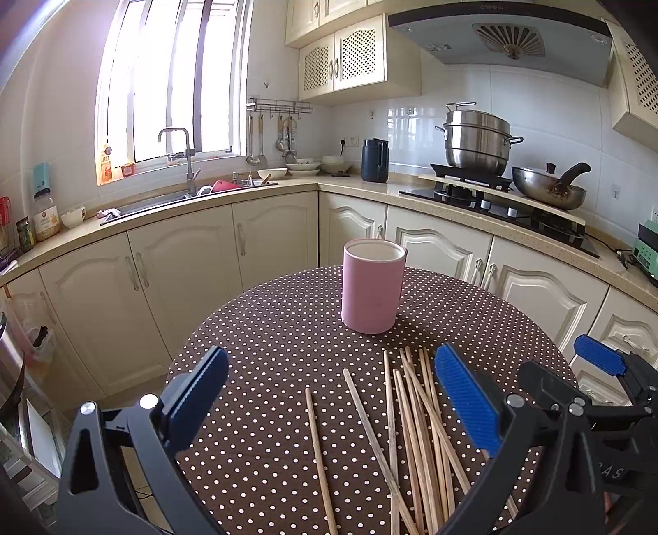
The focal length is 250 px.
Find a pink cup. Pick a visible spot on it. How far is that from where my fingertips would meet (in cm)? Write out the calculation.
Where the fingertips would meet: at (330, 340), depth ≈ 13.1 cm
Pink cup: at (373, 264), depth ≈ 29.9 cm
Ahead = object depth − fingertip depth = 29.9 − 13.1 = 16.8 cm
Right of the fingertips ≈ 5.1 cm
Down from the fingertips ≈ -4.7 cm
Total distance = √(ahead² + right² + down²) = √(16.8² + 5.1² + (-4.7)²) = 18.2 cm
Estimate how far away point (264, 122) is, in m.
1.391
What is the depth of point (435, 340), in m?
0.327
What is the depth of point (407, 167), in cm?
140.9
